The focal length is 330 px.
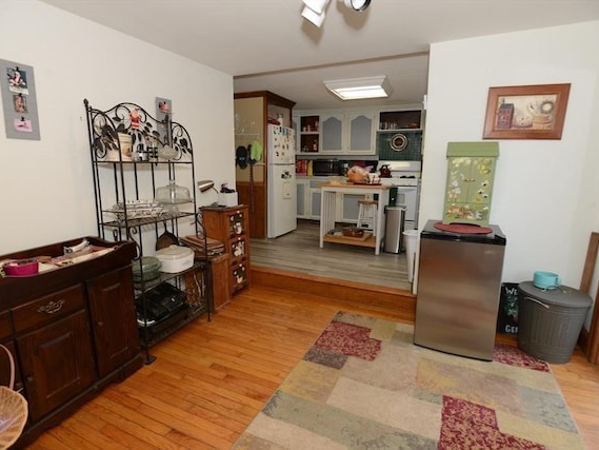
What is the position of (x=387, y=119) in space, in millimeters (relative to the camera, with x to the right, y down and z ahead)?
(1624, -1934, 6077)

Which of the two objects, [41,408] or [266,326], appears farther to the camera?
[266,326]

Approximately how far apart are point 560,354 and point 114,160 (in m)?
3.34

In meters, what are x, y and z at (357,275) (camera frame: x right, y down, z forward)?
(0.62, 0.54, 3.54)

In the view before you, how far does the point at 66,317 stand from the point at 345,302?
2.29 metres

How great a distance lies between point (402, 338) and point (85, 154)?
2.70 metres

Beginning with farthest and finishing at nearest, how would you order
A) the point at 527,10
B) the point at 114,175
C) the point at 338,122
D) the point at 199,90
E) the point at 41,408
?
the point at 338,122 > the point at 199,90 > the point at 114,175 > the point at 527,10 > the point at 41,408

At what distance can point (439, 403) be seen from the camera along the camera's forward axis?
1.91 m

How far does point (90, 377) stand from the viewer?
1847 millimetres

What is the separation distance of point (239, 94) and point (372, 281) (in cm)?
328

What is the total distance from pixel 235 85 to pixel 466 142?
3.12 meters

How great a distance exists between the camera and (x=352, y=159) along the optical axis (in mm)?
6584

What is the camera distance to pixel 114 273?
1970 mm

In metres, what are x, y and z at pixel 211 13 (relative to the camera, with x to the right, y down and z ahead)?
(-0.58, -1.38, 2.16)

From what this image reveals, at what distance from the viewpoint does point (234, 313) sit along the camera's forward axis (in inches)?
119

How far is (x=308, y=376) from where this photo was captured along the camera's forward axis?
84.5 inches

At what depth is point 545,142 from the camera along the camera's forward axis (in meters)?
2.50

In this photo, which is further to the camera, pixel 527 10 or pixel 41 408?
pixel 527 10

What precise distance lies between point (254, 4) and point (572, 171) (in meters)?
2.54

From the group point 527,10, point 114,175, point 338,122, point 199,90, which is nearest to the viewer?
point 527,10

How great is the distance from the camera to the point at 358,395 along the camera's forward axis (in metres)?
1.98

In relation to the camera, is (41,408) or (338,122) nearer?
(41,408)

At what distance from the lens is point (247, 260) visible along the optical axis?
3.52m
